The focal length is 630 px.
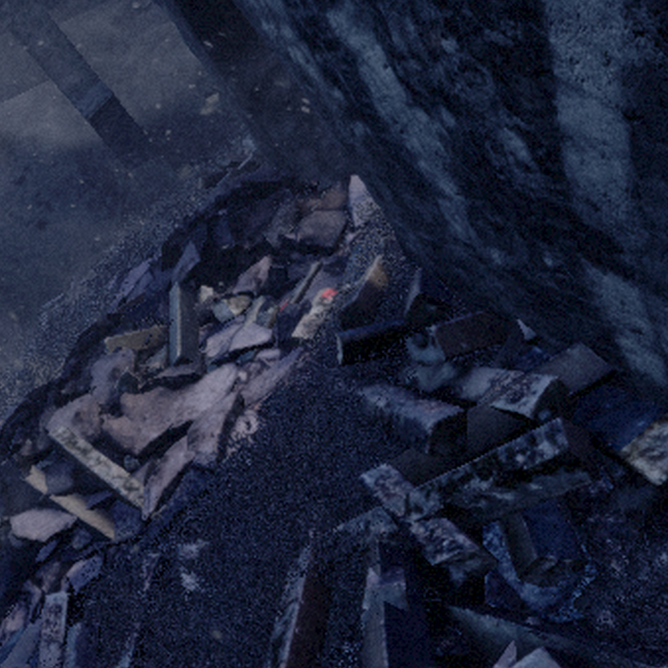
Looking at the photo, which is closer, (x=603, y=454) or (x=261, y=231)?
(x=603, y=454)

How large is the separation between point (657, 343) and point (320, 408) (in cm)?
191

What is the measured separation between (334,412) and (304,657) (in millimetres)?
1687

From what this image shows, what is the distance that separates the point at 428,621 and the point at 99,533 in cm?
302

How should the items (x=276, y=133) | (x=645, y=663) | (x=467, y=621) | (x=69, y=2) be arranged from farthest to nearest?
(x=69, y=2) → (x=276, y=133) → (x=467, y=621) → (x=645, y=663)

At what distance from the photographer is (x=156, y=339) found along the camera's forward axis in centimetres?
652

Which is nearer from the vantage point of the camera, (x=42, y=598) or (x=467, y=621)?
(x=467, y=621)

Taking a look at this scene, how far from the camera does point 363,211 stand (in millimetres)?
6071

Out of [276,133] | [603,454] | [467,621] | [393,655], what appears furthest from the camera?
[276,133]

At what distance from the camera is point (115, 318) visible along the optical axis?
698 centimetres

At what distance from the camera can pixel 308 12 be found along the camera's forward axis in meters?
2.98

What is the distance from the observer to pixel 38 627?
154 inches

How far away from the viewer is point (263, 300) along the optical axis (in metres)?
6.35

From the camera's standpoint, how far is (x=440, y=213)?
328 centimetres

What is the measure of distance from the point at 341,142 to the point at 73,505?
347 cm

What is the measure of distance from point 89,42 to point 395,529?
11470mm

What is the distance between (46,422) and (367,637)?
443cm

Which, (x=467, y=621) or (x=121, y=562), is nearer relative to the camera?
(x=467, y=621)

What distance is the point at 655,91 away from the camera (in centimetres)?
158

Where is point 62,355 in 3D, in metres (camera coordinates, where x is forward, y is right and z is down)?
(8.61, -3.92, 0.32)

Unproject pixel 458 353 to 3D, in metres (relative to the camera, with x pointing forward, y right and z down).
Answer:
(3.36, 0.59, 0.13)

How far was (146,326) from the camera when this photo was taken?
22.8ft

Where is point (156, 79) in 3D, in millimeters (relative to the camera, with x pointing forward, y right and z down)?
(12146, -3363, -4568)
